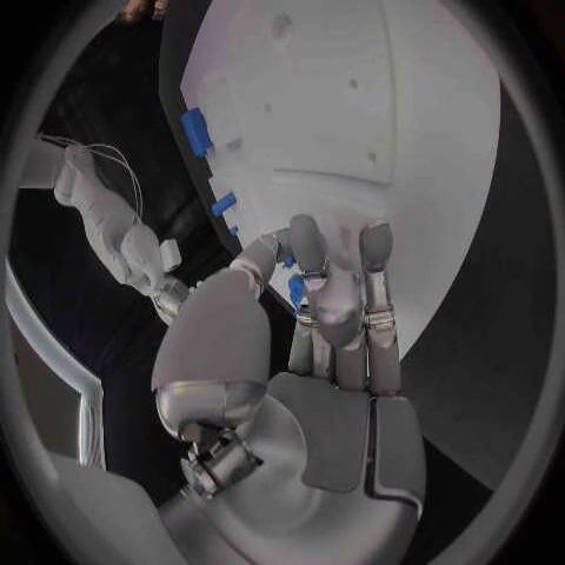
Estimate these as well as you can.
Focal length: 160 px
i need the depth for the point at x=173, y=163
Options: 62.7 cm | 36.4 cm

62.7 cm

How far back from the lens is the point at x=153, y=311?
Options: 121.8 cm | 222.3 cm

121.8 cm

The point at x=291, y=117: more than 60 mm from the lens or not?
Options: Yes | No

Yes

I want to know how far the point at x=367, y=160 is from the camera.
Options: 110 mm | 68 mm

68 mm

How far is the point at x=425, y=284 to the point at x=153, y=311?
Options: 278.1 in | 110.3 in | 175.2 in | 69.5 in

69.5 in

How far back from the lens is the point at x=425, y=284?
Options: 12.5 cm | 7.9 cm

7.9 cm

